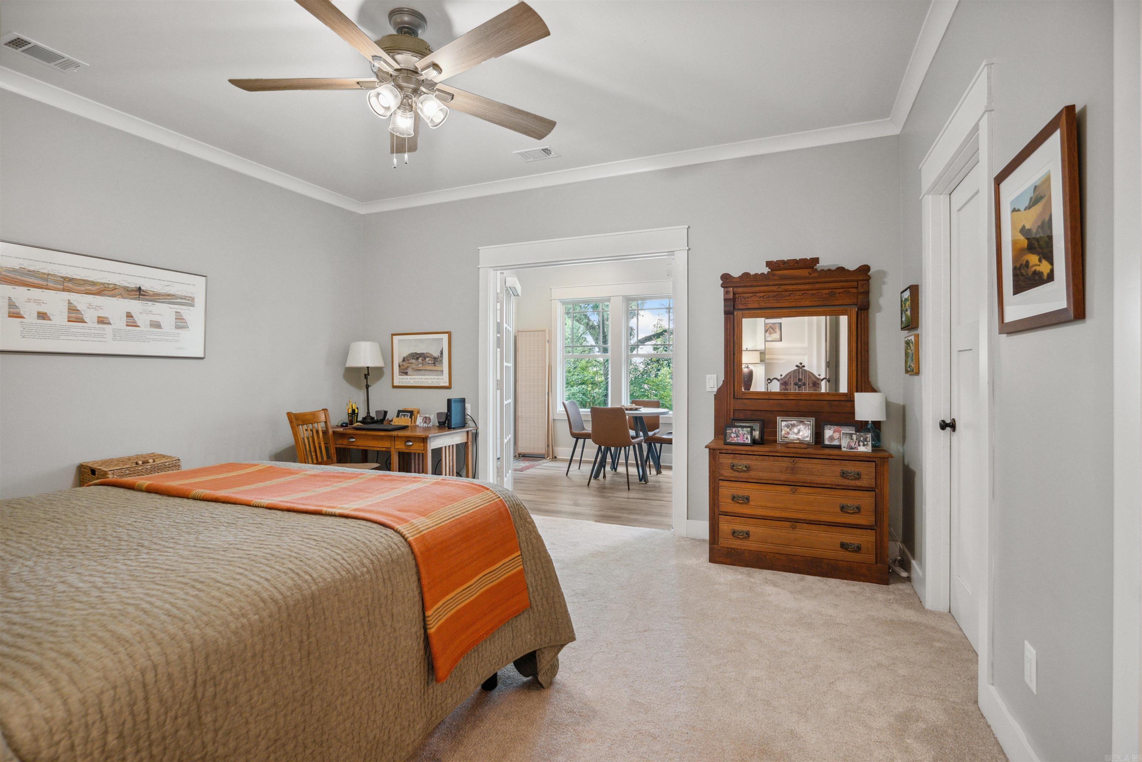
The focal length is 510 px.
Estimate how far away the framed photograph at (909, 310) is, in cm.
276.5
